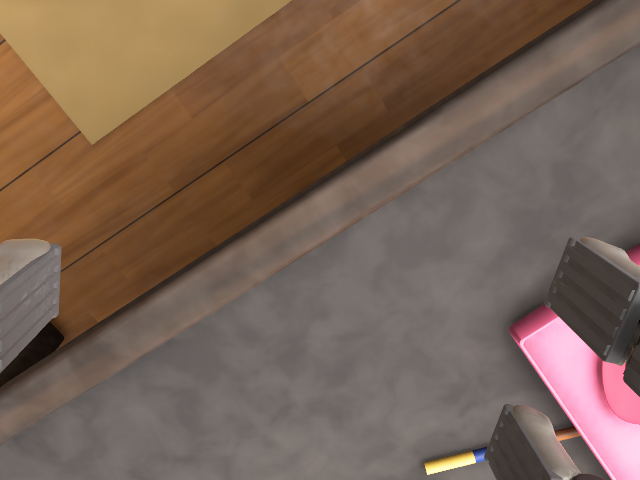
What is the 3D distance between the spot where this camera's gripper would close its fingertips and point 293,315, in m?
0.335

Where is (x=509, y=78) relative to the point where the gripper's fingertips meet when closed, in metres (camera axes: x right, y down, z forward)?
(0.147, -0.143, 0.251)

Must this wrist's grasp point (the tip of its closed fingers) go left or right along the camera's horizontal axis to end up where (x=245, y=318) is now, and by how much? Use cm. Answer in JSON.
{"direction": "left", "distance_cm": 6.2}

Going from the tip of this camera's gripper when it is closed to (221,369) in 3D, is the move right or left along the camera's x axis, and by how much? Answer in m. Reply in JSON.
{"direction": "left", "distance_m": 0.087}

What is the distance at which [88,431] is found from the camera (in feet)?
1.678

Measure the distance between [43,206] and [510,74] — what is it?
1.101 m

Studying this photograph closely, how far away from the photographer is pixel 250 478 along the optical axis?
540 mm

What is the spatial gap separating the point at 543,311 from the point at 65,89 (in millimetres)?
1033

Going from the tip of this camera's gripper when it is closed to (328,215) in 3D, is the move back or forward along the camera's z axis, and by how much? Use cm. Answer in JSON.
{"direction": "forward", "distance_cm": 28.3}

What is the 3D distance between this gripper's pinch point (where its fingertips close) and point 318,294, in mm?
326

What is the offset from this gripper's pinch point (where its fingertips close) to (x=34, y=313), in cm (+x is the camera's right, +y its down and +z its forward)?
(-6.3, -0.4, -2.1)

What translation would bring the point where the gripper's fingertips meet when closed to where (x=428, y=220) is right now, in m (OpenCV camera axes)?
(0.097, -0.038, 0.305)

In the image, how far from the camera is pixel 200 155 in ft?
3.811

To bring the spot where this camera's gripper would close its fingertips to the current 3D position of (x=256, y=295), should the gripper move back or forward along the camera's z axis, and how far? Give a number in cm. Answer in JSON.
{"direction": "forward", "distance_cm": 32.3}

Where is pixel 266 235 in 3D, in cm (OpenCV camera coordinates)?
(-4.4, -0.4, 43.3)

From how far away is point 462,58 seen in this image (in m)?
1.113

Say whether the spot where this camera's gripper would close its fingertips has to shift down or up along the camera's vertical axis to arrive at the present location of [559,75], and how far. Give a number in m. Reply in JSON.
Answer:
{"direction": "up", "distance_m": 0.145}

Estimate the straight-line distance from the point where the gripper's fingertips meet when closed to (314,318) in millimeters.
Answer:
337

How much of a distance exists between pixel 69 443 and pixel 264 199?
0.756 meters

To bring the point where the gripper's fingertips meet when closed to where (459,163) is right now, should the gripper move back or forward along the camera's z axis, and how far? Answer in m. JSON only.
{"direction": "forward", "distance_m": 0.288}
